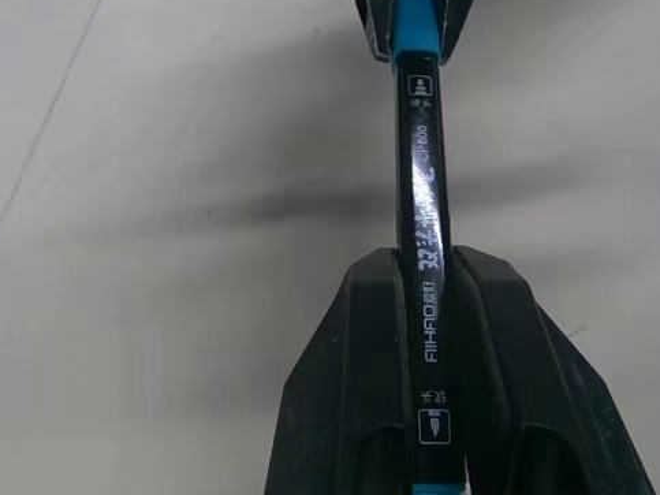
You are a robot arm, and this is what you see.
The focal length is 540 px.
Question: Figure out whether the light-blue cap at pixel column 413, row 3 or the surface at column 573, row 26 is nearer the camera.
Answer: The light-blue cap at pixel column 413, row 3

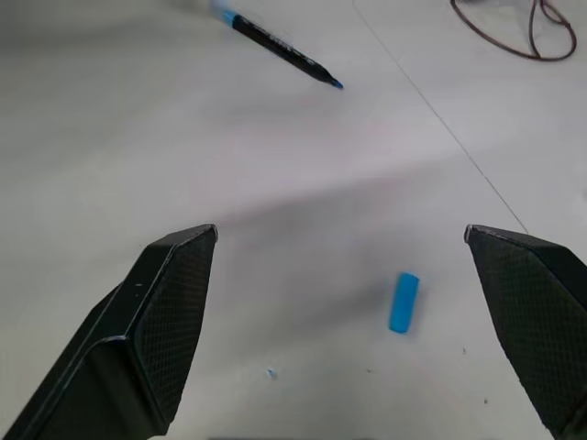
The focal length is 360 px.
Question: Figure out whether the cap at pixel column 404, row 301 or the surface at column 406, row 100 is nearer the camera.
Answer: The cap at pixel column 404, row 301

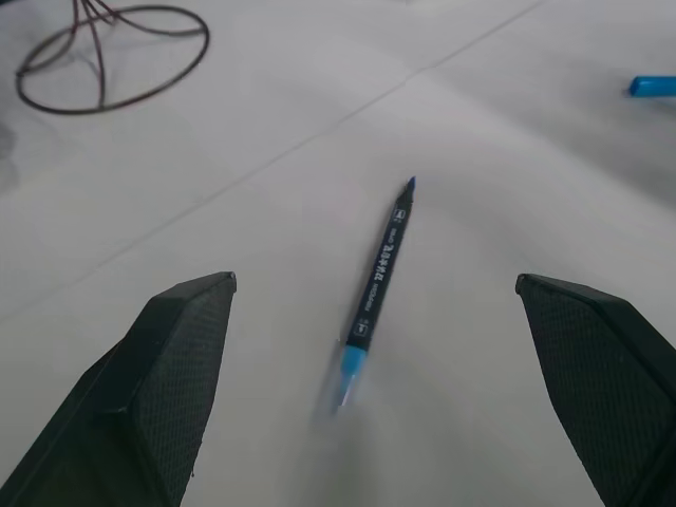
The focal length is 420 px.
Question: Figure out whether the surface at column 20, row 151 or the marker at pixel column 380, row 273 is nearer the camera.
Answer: The marker at pixel column 380, row 273

